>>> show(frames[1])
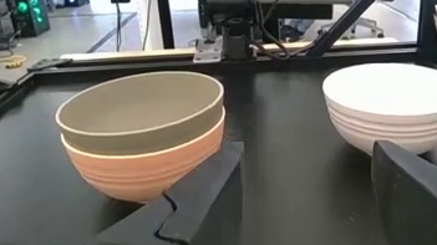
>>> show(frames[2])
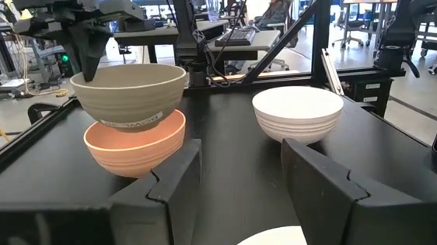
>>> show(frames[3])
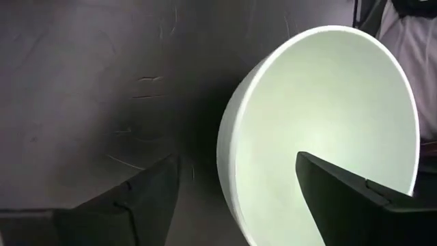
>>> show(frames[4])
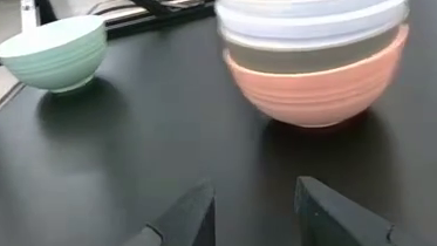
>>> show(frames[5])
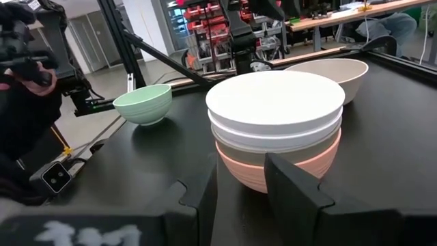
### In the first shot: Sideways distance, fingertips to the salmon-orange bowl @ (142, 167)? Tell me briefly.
Something like 117 millimetres to the left.

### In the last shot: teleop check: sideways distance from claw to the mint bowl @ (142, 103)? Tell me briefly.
Approximately 186 millimetres to the left.

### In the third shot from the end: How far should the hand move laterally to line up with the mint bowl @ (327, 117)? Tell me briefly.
76 millimetres to the right or so.

